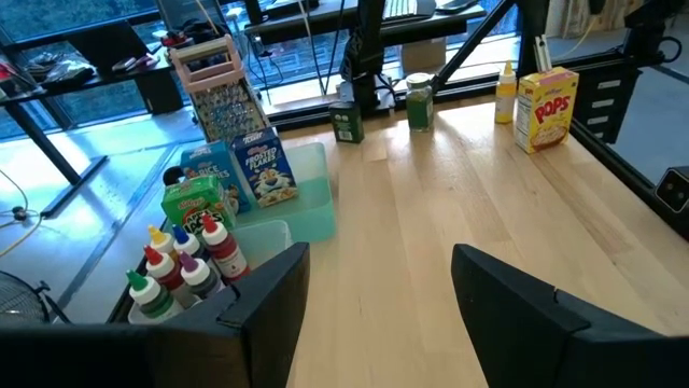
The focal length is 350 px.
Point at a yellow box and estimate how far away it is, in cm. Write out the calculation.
Pixel: (546, 96)
Endpoints: (540, 150), (550, 70)
Span in the image = sqrt((550 - 540)**2 + (150 - 70)**2) = 81 px
Physical span ~ 13.0 cm
Distance from the camera = focal length * physical span / span in the image = 350 * 13.0 / 81 = 56.2 cm
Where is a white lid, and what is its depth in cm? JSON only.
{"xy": [144, 295], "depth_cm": 37.7}
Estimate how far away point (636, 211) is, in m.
0.46
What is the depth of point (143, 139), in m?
3.05
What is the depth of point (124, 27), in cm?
192.6
